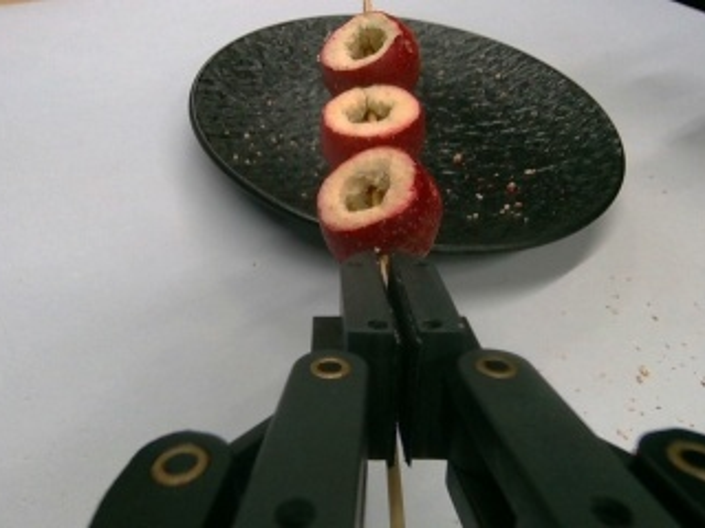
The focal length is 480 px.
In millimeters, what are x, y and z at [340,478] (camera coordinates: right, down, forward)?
(-1, 23, 51)

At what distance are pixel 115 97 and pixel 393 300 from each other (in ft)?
0.75

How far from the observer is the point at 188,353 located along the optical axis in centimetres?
15.4

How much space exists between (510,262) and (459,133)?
83mm

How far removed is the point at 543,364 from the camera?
6.69 inches

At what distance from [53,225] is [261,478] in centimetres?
17.6

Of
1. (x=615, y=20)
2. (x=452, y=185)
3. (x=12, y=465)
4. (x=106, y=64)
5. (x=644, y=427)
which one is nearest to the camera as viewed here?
(x=12, y=465)

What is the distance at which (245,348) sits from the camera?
6.21 inches

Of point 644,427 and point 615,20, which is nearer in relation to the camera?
point 644,427

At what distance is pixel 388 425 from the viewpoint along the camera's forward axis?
78 mm

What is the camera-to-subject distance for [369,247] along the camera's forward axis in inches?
4.05

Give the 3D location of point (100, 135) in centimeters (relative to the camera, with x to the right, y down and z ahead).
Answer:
(-12.3, -6.3, 22.6)

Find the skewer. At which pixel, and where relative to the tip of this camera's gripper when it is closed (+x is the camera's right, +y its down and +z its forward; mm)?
[371, 108], offset (0, -50, 18)

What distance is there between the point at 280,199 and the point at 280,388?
0.225 feet

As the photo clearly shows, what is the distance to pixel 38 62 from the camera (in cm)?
26.5

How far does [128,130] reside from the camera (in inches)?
9.12

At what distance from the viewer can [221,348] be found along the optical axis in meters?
0.16
